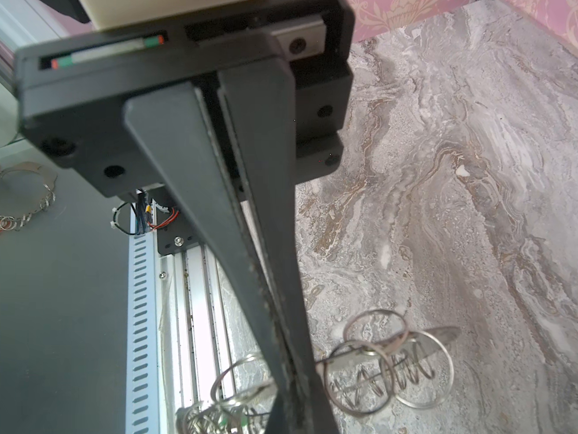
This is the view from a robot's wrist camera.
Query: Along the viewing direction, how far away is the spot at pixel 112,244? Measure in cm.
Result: 48.0
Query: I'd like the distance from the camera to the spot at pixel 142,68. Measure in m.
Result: 0.080
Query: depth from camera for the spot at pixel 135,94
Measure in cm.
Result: 7.8
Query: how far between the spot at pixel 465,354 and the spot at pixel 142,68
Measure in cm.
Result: 38.0
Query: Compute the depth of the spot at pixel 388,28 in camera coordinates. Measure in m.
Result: 0.718
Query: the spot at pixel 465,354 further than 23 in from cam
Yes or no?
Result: no
